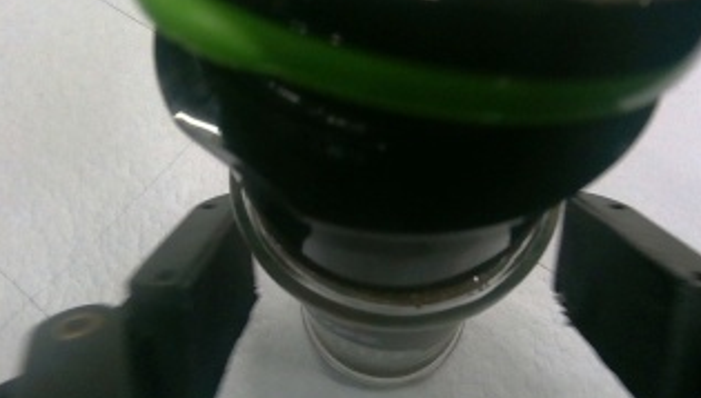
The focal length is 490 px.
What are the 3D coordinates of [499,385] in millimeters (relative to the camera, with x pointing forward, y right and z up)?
(122, 38, -48)

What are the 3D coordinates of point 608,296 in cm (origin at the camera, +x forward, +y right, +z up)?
(7.4, 4.0, -1.5)

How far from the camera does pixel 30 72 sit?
178mm

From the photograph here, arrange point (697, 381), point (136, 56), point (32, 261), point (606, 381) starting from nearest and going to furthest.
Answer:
point (697, 381)
point (606, 381)
point (32, 261)
point (136, 56)

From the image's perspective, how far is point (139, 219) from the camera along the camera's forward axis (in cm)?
14.9

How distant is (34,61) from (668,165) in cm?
22.3

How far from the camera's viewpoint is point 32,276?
0.14m

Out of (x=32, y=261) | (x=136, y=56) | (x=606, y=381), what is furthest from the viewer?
(x=136, y=56)

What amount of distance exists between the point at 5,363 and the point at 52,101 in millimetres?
89

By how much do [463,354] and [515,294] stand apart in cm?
2.2

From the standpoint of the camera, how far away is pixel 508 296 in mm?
133

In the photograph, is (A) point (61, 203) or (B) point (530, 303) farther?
(A) point (61, 203)

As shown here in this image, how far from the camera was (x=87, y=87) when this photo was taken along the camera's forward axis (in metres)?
0.17

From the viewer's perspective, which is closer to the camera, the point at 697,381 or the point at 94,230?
the point at 697,381

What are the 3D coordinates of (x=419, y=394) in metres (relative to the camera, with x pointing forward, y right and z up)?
(0.123, 0.018, -0.050)

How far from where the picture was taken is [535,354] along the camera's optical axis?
126mm

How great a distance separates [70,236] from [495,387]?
0.425 ft

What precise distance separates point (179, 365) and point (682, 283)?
0.07m

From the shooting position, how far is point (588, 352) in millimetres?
125

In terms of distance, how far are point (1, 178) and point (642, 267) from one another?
18.0 centimetres

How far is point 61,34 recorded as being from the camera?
0.609 feet

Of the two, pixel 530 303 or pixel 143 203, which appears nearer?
pixel 530 303

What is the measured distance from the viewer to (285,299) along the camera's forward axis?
13.5 cm
